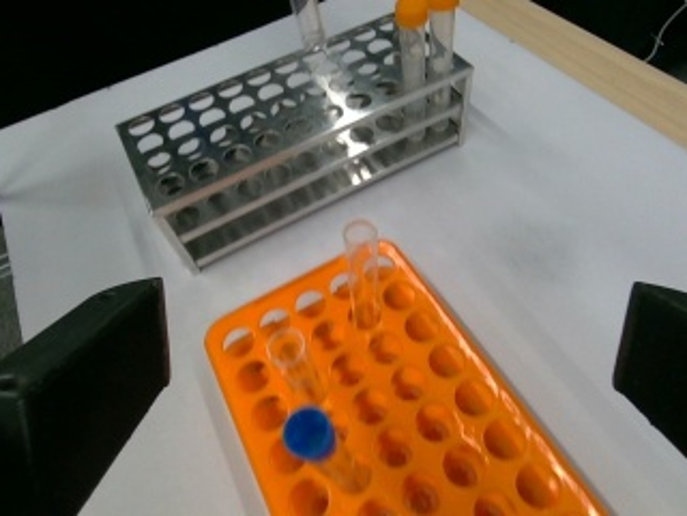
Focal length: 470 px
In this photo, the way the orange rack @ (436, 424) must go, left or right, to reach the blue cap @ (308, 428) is left.
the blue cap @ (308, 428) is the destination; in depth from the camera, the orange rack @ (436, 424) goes closer
